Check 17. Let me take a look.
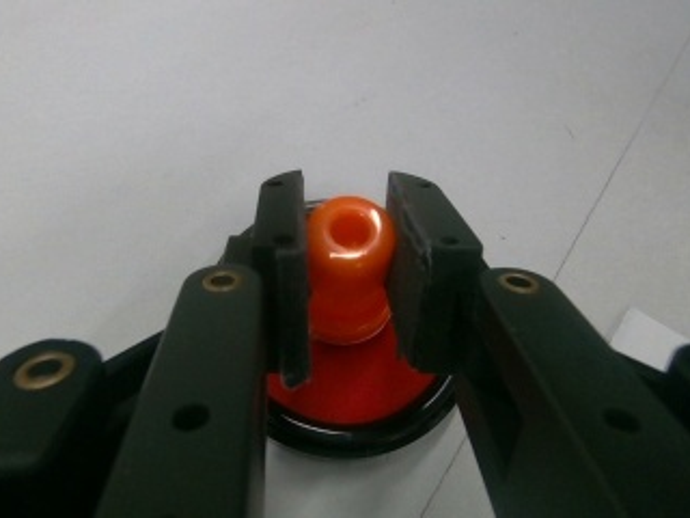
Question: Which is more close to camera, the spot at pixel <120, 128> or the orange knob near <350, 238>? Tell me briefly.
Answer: The orange knob near <350, 238> is the nearer one.

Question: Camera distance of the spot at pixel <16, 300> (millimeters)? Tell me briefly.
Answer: The spot at pixel <16, 300> sits about 116 millimeters away.

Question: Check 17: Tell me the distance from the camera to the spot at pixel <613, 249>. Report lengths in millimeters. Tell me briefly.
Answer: It's about 149 millimeters away.

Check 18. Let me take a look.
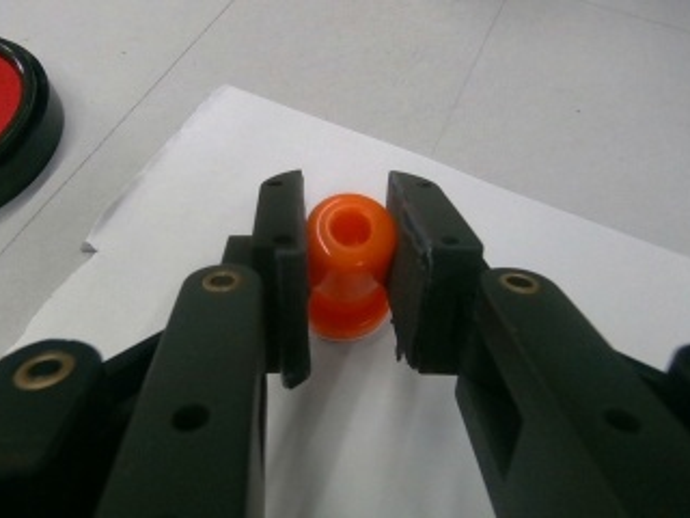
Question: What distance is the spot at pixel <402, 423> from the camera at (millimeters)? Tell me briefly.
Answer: Estimated at 103 millimeters.

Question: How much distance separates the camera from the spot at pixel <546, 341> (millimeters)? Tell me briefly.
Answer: The spot at pixel <546, 341> sits about 64 millimeters away.

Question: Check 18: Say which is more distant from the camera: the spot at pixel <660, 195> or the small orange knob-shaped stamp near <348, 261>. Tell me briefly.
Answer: The more distant is the spot at pixel <660, 195>.

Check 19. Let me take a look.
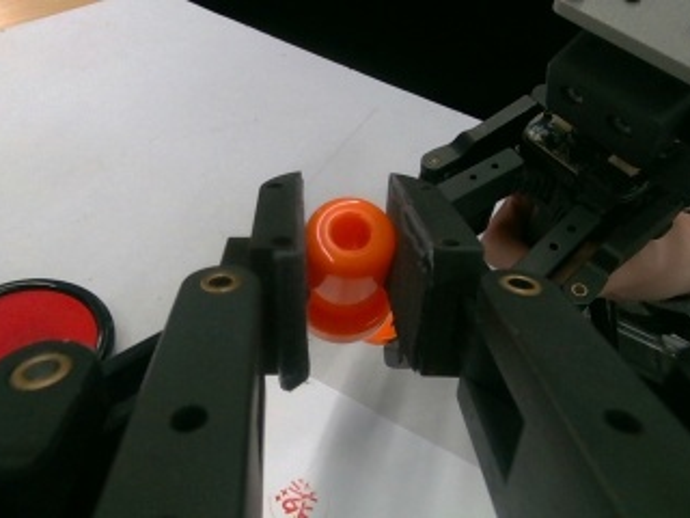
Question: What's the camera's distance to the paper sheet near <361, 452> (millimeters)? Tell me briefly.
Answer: 200 millimeters, roughly.

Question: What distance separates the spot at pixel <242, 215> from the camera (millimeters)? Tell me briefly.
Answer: Its depth is about 287 millimeters.

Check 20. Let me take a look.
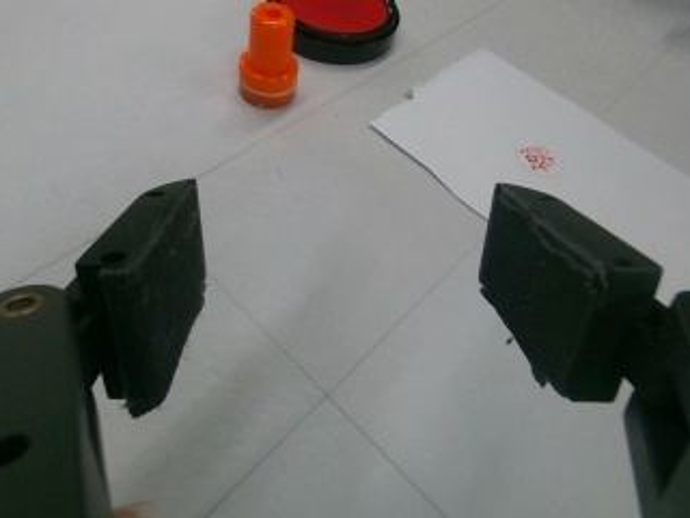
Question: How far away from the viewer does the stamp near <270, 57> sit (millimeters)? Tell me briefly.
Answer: About 186 millimeters.

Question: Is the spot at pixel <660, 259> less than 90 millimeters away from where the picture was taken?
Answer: no

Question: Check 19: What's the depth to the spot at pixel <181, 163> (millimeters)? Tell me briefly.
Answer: I'd say 307 millimeters.

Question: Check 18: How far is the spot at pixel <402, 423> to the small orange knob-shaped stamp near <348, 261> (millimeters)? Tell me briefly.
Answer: Roughly 38 millimeters.

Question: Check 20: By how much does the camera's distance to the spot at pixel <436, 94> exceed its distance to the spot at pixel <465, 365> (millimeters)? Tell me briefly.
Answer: The gap is 75 millimeters.

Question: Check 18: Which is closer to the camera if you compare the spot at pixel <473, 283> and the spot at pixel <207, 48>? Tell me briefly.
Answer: The spot at pixel <473, 283> is the nearer one.

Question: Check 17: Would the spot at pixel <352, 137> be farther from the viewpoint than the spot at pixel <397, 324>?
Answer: yes

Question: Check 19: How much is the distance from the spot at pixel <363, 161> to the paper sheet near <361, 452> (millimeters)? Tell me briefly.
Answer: Estimated: 233 millimeters.

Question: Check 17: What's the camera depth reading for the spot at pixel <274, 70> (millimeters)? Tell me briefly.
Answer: Looks like 173 millimeters.

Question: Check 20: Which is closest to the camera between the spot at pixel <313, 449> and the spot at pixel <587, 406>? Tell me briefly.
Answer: That's the spot at pixel <313, 449>.

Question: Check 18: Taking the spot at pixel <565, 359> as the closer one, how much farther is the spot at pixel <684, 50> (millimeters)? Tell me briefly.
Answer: That's about 113 millimeters.

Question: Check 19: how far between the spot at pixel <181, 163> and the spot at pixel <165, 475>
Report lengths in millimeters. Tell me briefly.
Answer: 293 millimeters or so.

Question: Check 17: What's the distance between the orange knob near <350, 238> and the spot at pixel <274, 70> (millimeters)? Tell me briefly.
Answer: approx 102 millimeters

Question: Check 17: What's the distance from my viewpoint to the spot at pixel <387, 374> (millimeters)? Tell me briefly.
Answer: Depth: 107 millimeters.

